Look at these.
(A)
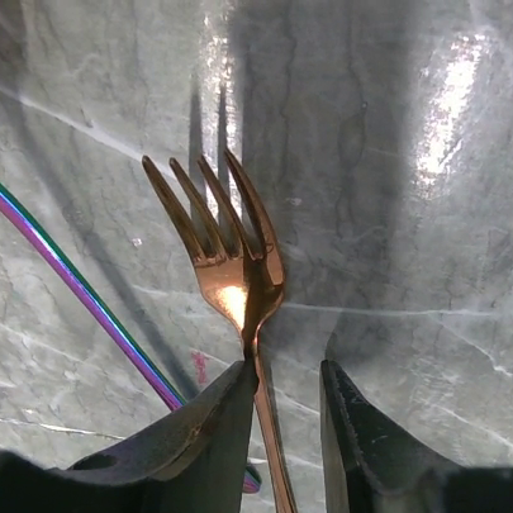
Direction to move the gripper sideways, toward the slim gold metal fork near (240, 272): left.
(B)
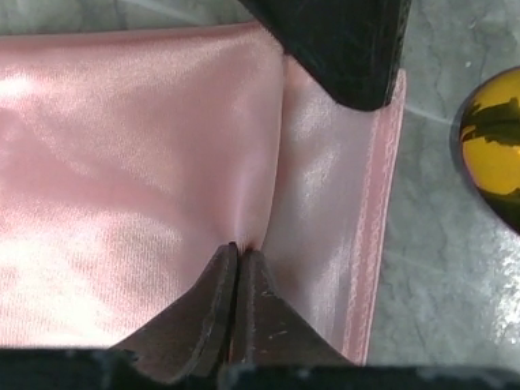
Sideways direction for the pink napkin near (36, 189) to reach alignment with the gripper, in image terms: right.
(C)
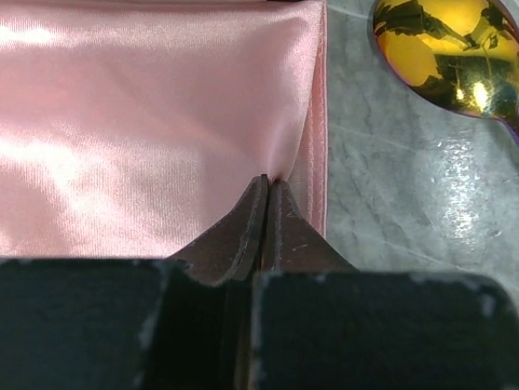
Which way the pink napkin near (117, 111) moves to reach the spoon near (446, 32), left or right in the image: right.
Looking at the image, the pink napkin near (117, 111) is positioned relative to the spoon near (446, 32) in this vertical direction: down.
